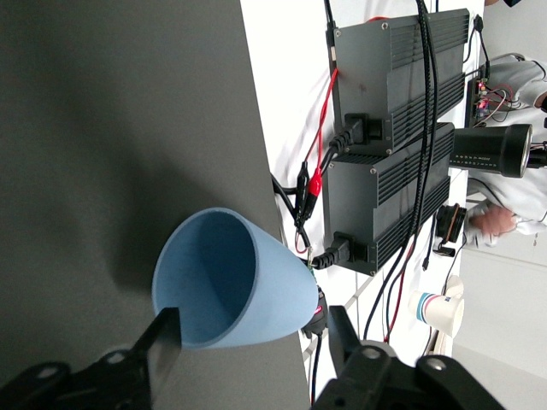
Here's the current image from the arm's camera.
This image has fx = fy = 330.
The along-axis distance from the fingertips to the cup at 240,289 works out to 6.3 centimeters.
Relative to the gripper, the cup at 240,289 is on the left.
